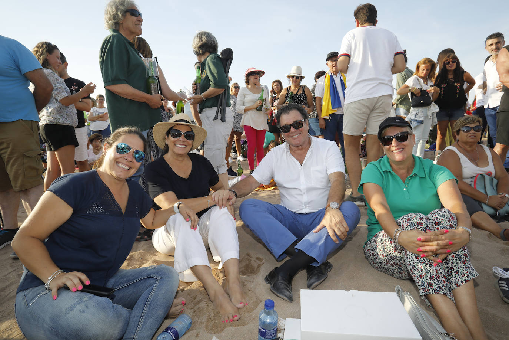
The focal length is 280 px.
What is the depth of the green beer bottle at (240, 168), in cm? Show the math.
Opposite edges: (239, 159), (240, 175)
Physical size ~ 40.1 cm
Size in pixels = sqrt((240 - 239)**2 + (175 - 159)**2) = 16 px
Distance = focal length * physical size / size in pixels = 280 * 40.1 / 16 = 701.8 cm
